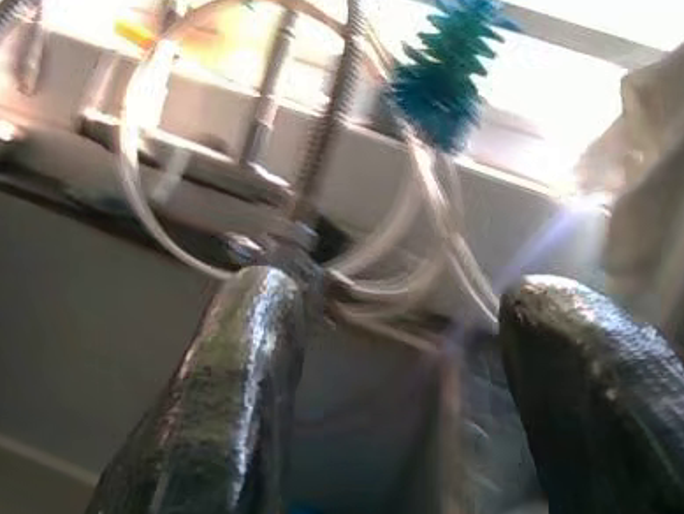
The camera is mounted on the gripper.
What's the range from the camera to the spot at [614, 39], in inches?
22.0
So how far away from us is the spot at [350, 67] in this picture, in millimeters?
396
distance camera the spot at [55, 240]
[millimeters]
570
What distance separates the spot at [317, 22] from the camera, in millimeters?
528
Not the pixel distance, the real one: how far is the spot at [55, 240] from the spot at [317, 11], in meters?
0.279
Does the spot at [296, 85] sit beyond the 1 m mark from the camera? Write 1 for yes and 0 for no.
0
